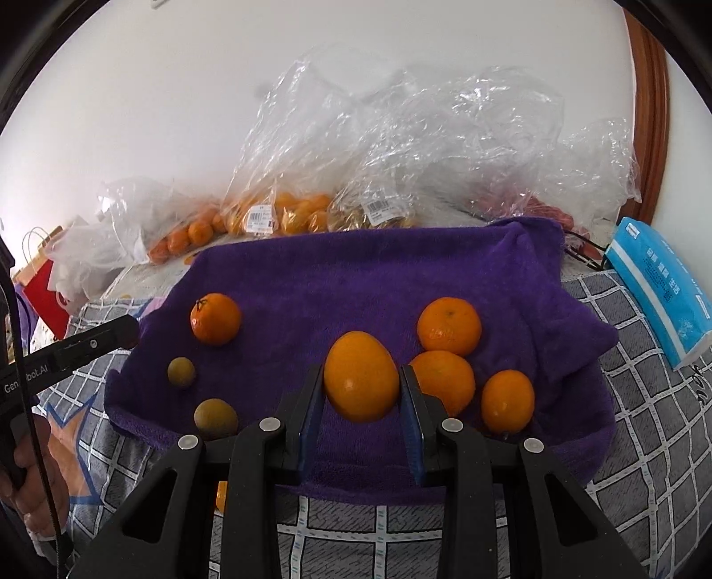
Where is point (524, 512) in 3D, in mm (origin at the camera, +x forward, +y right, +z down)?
(45, 41, 53)

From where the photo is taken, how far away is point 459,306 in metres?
0.17

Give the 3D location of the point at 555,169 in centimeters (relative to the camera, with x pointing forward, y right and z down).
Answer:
(27.1, 26.3, -18.1)

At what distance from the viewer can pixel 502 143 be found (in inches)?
7.64

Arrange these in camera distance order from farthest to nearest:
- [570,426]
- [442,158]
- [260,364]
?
[442,158] > [260,364] > [570,426]

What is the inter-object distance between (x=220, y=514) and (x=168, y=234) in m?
0.38

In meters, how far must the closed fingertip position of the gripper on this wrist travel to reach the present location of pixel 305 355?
0.07

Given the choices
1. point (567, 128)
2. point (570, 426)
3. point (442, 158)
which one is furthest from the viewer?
point (567, 128)

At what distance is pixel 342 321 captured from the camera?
20.8 cm

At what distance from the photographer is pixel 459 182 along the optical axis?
0.810 ft

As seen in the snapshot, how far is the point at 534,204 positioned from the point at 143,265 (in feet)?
1.92

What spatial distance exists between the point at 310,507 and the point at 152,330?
184mm

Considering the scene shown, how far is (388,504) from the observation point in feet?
0.37

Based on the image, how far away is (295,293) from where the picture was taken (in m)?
0.24

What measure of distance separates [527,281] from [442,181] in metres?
0.13

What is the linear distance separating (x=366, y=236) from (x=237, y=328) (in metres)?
0.14

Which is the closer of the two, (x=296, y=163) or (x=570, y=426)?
(x=570, y=426)

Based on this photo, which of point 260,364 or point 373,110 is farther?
point 373,110

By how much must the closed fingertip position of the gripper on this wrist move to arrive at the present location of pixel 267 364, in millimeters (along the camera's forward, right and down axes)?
(56, -68, 8)

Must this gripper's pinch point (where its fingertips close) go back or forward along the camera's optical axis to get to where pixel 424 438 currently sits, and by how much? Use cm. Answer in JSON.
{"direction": "back", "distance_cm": 5.7}

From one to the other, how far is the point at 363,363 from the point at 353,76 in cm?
37.1

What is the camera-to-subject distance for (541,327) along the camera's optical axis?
6.48 inches

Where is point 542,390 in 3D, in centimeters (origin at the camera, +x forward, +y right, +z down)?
(13.8, 11.3, 5.4)

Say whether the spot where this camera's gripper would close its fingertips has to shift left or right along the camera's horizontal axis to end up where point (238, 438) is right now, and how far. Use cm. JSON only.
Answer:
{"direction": "left", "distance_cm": 3.7}

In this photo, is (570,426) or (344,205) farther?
(344,205)

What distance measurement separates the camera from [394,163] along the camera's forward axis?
0.26 metres

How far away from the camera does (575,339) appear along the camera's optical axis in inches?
5.13
